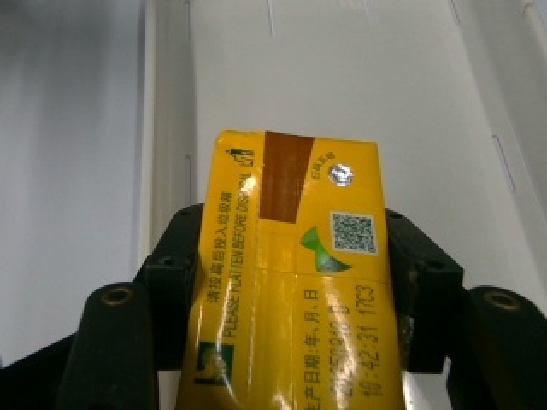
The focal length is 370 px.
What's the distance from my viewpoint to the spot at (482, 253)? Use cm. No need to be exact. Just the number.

19

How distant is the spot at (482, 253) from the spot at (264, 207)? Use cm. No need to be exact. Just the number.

16

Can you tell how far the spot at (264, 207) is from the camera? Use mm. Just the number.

84

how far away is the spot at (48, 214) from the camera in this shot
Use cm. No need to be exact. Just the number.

19

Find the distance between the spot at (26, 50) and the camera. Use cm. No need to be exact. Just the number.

23

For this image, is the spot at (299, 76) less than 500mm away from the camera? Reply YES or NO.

YES.

